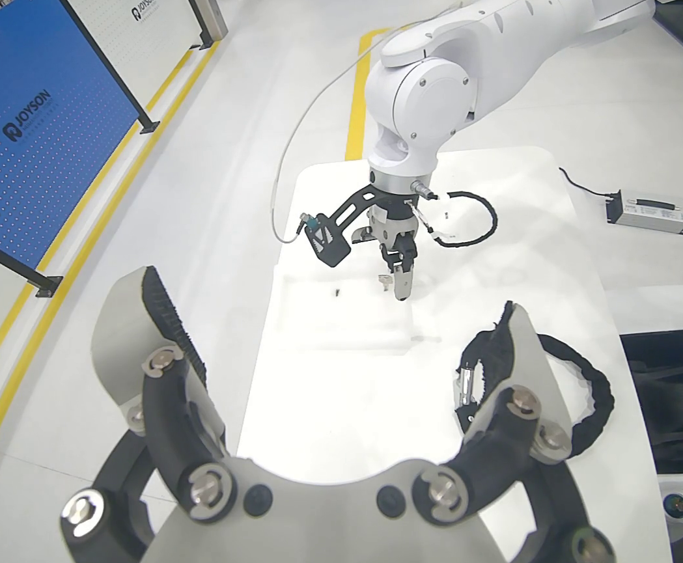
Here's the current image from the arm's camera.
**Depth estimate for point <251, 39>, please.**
Around 3078 millimetres.

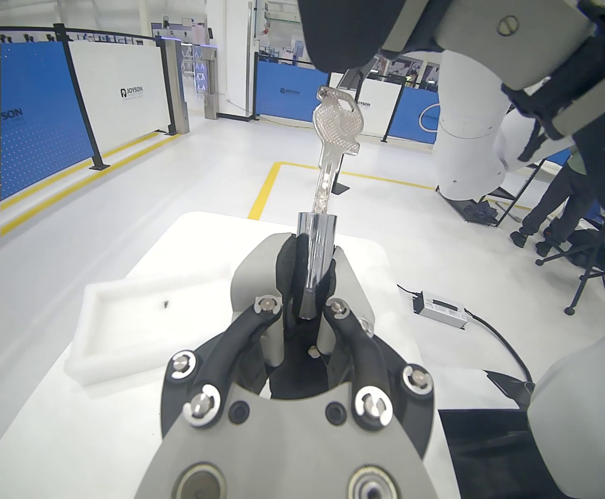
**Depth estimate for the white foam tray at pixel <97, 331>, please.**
Around 338 millimetres.

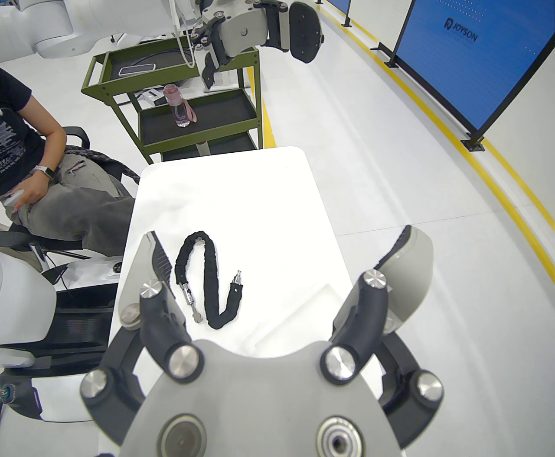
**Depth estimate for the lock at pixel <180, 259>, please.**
Around 553 millimetres.

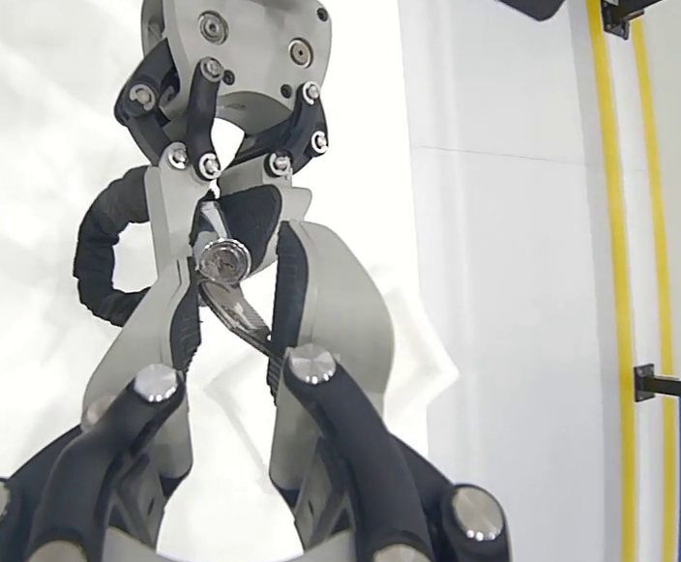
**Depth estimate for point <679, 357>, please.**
Around 2175 millimetres.

